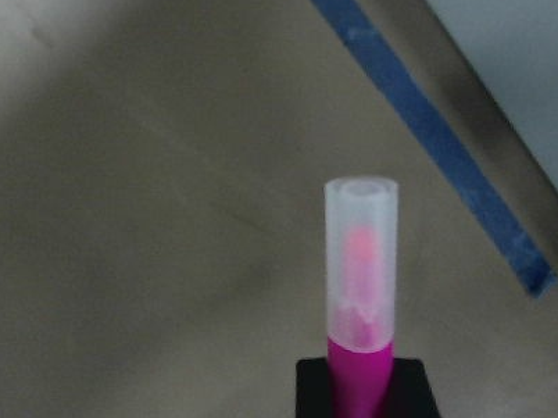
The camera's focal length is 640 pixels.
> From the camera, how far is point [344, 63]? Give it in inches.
7.3
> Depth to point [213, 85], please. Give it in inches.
7.4
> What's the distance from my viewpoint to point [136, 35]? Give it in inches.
7.3
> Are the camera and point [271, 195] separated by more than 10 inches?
nope
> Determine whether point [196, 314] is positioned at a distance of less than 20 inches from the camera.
yep
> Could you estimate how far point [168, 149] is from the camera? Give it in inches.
7.7
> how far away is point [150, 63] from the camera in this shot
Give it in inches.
7.4
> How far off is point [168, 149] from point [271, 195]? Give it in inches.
1.3
